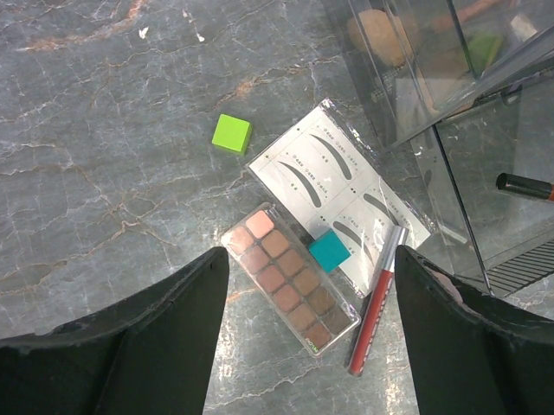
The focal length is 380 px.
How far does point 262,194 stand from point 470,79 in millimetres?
194

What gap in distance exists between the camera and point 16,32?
0.33 metres

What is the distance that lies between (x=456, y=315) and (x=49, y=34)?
376 millimetres

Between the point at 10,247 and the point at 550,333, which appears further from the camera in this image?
the point at 10,247

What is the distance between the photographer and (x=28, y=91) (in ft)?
1.07

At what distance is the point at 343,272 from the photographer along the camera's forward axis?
320mm

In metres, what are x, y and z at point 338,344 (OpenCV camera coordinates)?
(0.053, 0.118, 0.318)

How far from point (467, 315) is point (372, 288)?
0.819 ft

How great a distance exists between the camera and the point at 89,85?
32.6cm

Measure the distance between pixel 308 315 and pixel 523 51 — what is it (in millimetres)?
246

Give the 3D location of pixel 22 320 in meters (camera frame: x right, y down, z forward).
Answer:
(-0.203, 0.091, 0.319)

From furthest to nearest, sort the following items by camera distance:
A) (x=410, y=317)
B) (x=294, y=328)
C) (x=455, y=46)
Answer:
1. (x=294, y=328)
2. (x=455, y=46)
3. (x=410, y=317)

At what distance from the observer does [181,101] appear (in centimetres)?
32.6

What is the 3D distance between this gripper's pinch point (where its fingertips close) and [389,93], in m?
0.18

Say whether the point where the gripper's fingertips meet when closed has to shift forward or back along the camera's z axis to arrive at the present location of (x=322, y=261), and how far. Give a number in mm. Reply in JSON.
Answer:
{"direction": "forward", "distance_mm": 148}

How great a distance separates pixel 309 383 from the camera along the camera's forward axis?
31.7 cm

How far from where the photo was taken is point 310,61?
1.074 feet

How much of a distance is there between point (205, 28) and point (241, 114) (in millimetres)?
81

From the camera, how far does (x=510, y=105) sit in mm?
326

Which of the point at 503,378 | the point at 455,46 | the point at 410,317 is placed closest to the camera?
the point at 503,378

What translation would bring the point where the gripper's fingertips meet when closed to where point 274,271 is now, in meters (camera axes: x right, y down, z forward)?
(-0.015, 0.035, 0.167)

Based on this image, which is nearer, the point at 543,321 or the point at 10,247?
the point at 543,321

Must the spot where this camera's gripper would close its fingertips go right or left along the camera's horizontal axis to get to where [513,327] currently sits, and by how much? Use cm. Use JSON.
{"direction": "right", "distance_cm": 3.2}

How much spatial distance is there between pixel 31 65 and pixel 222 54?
15.5 centimetres

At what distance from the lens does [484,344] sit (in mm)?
67

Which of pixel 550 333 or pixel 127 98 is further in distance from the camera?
pixel 127 98

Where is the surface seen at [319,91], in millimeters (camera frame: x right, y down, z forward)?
(38, -102, 327)
